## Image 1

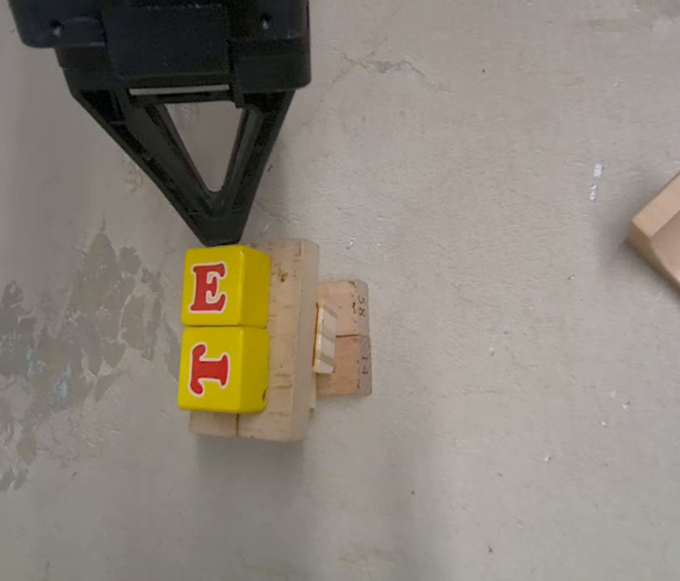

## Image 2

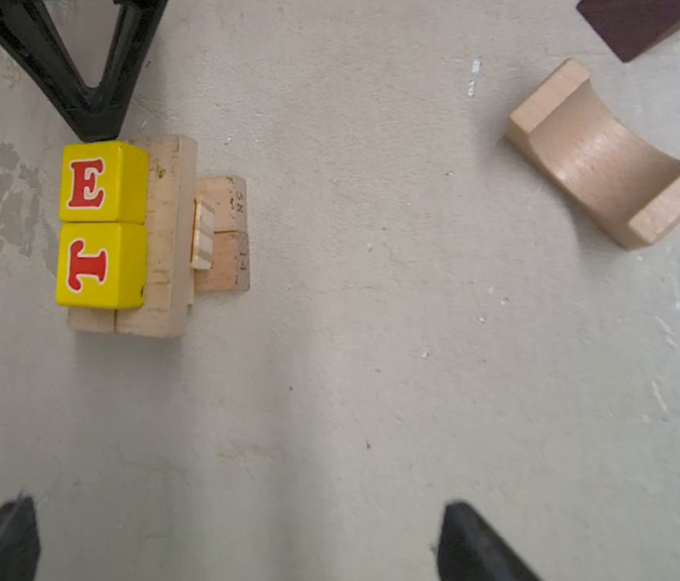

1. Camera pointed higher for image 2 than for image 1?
no
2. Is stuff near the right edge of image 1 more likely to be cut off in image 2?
no
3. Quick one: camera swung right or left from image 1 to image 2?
right
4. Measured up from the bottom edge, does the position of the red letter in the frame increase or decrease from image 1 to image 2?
increase
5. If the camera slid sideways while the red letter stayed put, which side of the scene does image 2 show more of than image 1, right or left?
right
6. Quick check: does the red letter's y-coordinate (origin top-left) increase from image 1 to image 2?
no
